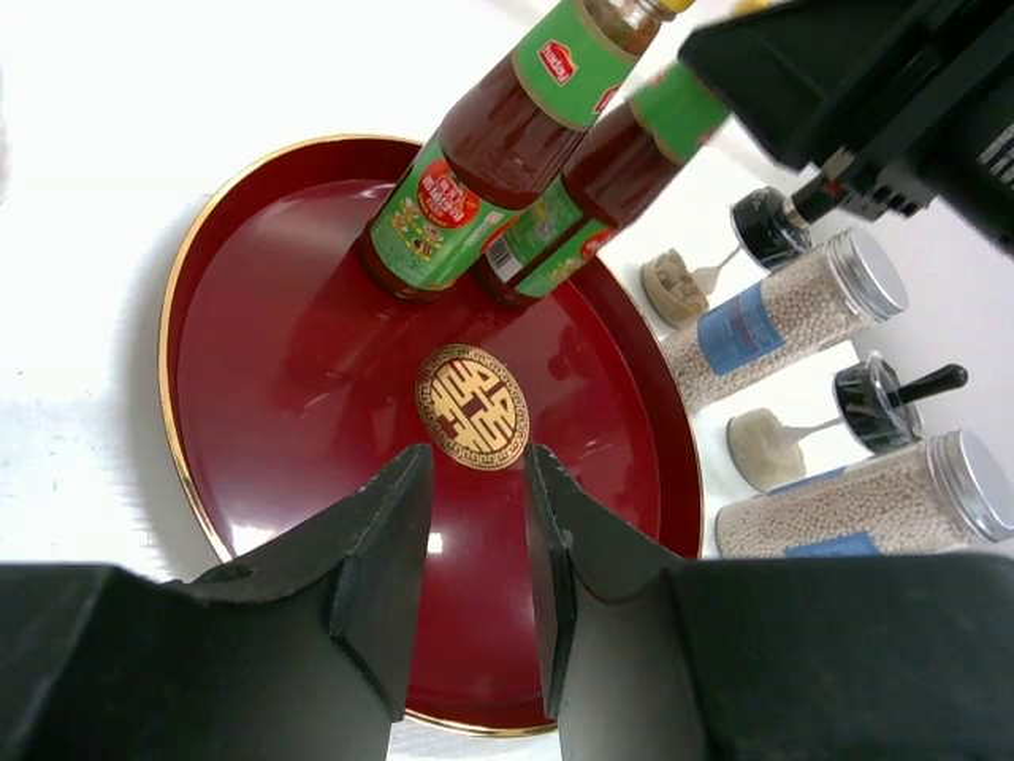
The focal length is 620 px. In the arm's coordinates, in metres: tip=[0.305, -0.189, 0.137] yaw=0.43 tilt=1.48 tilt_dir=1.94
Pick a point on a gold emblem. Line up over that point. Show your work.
Gold emblem: pixel (472, 411)
Going straight down, the gripper lands at: (290, 577)
Gap right in the picture ≈ 0.077 m
Gap up in the picture ≈ 0.098 m
Picture right, in the arm's axes = (cos(yaw), sin(yaw)) = (cos(0.43), sin(0.43)) = (0.909, 0.417)
Picture up, in the arm's axes = (-sin(yaw), cos(yaw)) = (-0.417, 0.909)
Move = gap right × picture right + gap up × picture up = 0.077 × (0.909, 0.417) + 0.098 × (-0.417, 0.909) = (0.029, 0.121) m
Goal = tip + move = (0.305, -0.189) + (0.029, 0.121) = (0.334, -0.068) m
Length of the move = √(0.029² + 0.121²) = 0.124 m
Already lined up (within 0.02 m)? 0.124 ≥ 0.02, so no
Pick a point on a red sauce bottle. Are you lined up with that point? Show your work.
Red sauce bottle: pixel (509, 135)
Going straight down, the gripper lands at: (290, 577)
Gap right in the picture ≈ 0.015 m
Gap up in the picture ≈ 0.146 m
Picture right, in the arm's axes = (cos(yaw), sin(yaw)) = (cos(0.43), sin(0.43)) = (0.909, 0.417)
Picture up, in the arm's axes = (-sin(yaw), cos(yaw)) = (-0.417, 0.909)
Move = gap right × picture right + gap up × picture up = 0.015 × (0.909, 0.417) + 0.146 × (-0.417, 0.909) = (-0.047, 0.139) m
Goal = tip + move = (0.305, -0.189) + (-0.047, 0.139) = (0.258, -0.050) m
Length of the move = √((-0.047)² + 0.139²) = 0.147 m
Lined up (within 0.02 m)? 0.147 ≥ 0.02, so no
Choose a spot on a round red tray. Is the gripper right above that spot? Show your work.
Round red tray: pixel (301, 376)
Going straight down, the gripper lands at: (290, 577)
Gap right in the picture ≈ -0.012 m
Gap up in the picture ≈ 0.085 m
Picture right, in the arm's axes = (cos(yaw), sin(yaw)) = (cos(0.43), sin(0.43)) = (0.909, 0.417)
Picture up, in the arm's axes = (-sin(yaw), cos(yaw)) = (-0.417, 0.909)
Move = gap right × picture right + gap up × picture up = -0.012 × (0.909, 0.417) + 0.085 × (-0.417, 0.909) = (-0.046, 0.072) m
Goal = tip + move = (0.305, -0.189) + (-0.046, 0.072) = (0.259, -0.117) m
Length of the move = √((-0.046)² + 0.072²) = 0.085 m
Lined up (within 0.02 m)? 0.085 ≥ 0.02, so no
